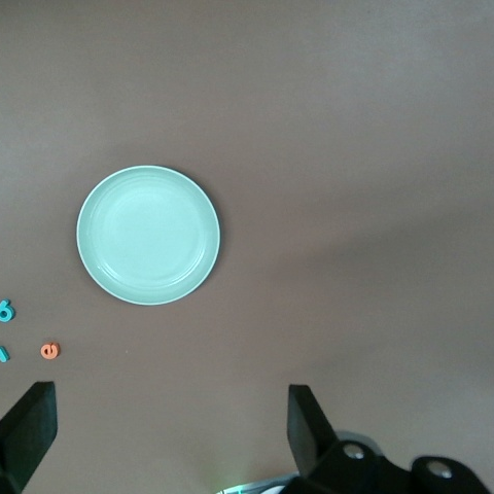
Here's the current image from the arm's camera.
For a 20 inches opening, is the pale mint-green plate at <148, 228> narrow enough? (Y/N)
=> Y
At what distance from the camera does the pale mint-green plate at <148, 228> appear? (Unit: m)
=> 0.570
